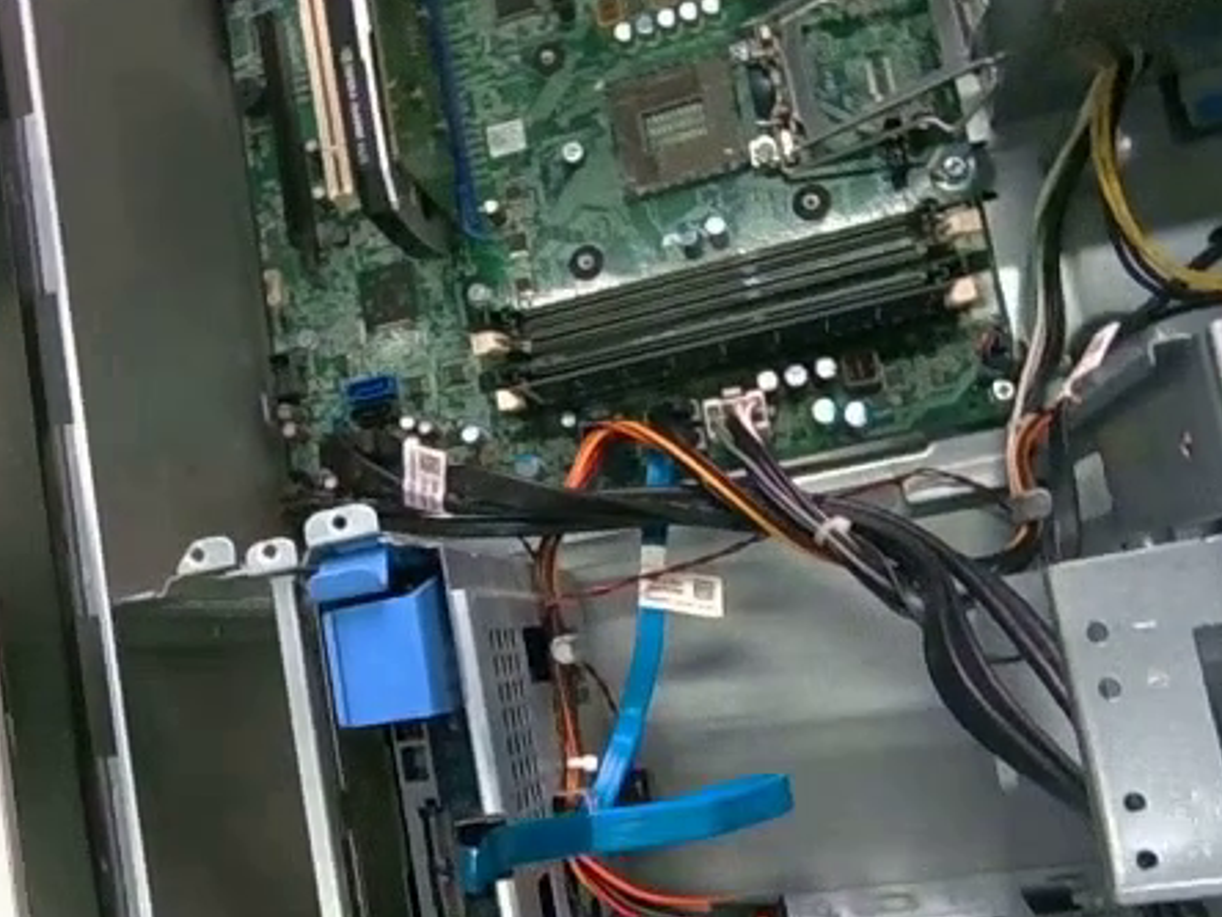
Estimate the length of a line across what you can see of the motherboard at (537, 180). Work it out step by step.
Real size ~ 25.3 cm
Edge pixels: (257, 200), (977, 151)
Apparent size = sqrt((977 - 257)**2 + (200 - 151)**2) = 722 px
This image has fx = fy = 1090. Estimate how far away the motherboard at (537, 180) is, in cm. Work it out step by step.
Depth = focal length * real size / apparent size = 1090 * 25.3 / 722 = 38.2 cm
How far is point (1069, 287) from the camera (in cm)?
33.7
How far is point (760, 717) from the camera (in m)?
0.372
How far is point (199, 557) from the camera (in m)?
0.258
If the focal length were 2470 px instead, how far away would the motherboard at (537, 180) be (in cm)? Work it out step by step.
Depth = focal length * real size / apparent size = 2470 * 25.3 / 722 = 86.6 cm
